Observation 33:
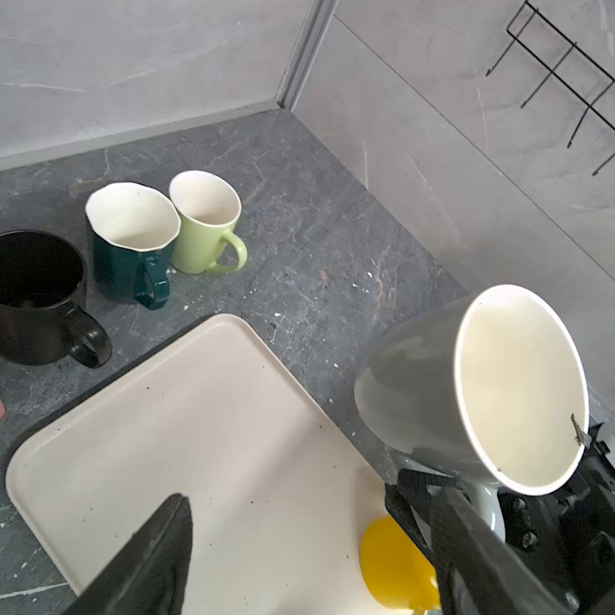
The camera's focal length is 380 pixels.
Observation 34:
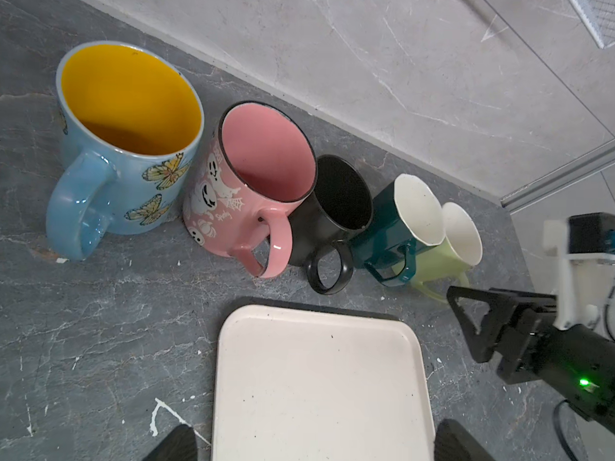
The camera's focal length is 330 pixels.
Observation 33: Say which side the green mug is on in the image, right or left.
left
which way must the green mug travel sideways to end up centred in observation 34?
left
